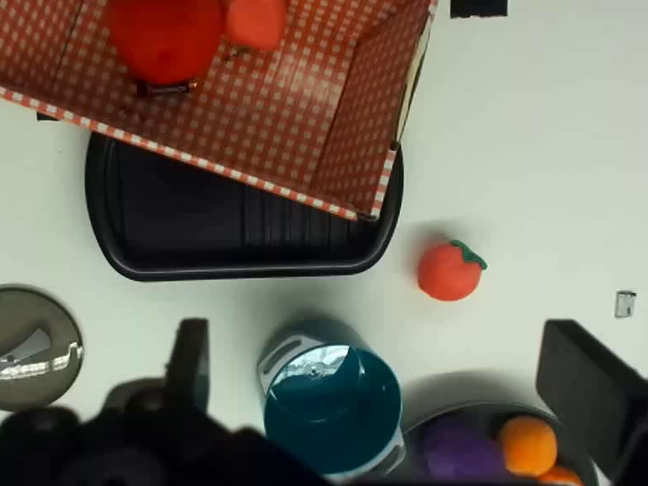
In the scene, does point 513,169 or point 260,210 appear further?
point 513,169

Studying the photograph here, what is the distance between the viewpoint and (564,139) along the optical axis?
0.58m

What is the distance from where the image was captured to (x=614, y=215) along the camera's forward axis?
604 millimetres

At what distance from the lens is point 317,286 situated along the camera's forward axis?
0.56 m

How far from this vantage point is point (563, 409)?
0.15 meters

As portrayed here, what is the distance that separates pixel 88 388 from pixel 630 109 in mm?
545

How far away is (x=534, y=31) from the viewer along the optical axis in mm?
551

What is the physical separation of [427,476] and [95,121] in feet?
1.47

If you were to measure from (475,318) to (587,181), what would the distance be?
6.26 inches

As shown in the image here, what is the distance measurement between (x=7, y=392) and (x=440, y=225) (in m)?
0.41

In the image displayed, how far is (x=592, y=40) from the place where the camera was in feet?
1.85

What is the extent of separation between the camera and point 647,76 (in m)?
0.58

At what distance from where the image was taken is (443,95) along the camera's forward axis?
1.789 feet

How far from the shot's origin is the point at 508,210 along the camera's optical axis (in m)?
0.58

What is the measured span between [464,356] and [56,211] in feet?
1.30

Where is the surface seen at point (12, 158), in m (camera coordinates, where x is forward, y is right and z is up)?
(0.475, -0.253, 0.069)

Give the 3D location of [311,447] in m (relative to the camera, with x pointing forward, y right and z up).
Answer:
(0.531, -0.011, -0.178)

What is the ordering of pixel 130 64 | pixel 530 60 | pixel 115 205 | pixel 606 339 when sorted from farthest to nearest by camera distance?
pixel 606 339 > pixel 530 60 > pixel 115 205 > pixel 130 64

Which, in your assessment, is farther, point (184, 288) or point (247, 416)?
point (247, 416)

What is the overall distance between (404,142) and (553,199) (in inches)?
5.98

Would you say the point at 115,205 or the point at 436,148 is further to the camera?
the point at 436,148

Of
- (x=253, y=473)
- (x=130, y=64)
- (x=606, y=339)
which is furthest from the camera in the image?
(x=606, y=339)

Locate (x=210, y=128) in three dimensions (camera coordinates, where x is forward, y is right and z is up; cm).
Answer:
(48.5, -9.1, 9.2)
